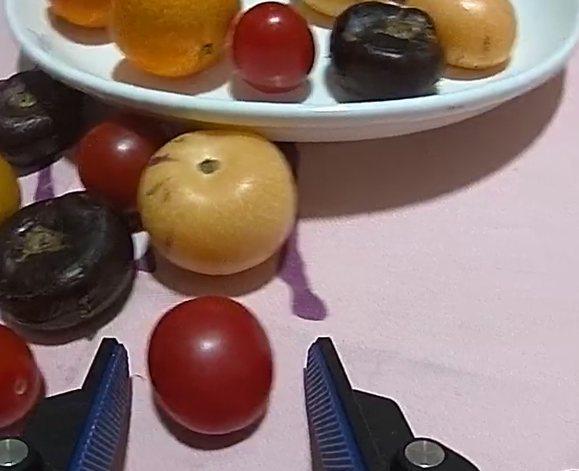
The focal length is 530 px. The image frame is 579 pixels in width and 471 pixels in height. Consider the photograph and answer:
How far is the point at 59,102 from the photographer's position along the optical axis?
172 mm

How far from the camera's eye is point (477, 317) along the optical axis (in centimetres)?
13.9

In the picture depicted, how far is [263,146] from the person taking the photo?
5.39 inches

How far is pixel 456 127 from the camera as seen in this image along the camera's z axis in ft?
0.598

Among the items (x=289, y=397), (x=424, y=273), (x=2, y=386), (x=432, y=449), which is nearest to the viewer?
(x=432, y=449)

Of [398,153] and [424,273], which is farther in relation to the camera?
[398,153]

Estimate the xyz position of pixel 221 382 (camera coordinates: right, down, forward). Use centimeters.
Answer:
(-1.4, 3.1, 10.9)

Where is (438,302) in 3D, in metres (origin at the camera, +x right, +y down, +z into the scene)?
(0.041, 0.018, 0.142)

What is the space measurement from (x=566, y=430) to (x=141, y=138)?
0.142 m

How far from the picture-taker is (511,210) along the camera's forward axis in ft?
0.526

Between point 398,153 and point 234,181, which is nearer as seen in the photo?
point 234,181

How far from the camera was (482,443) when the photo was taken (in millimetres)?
119

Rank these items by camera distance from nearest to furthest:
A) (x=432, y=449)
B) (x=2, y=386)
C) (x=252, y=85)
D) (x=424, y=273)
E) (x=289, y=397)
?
1. (x=432, y=449)
2. (x=2, y=386)
3. (x=289, y=397)
4. (x=424, y=273)
5. (x=252, y=85)

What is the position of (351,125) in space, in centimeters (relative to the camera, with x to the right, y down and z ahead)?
(1.6, -2.9, 13.7)

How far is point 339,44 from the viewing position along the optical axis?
6.54 inches

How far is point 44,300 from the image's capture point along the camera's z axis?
4.79 inches

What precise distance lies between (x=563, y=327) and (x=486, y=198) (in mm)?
49

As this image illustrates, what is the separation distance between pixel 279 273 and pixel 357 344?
30mm

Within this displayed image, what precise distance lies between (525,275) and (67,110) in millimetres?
161

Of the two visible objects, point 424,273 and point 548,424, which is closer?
point 548,424

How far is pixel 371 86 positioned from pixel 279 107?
4.5 cm

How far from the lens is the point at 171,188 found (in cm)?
12.9

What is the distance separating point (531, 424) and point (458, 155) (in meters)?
0.092
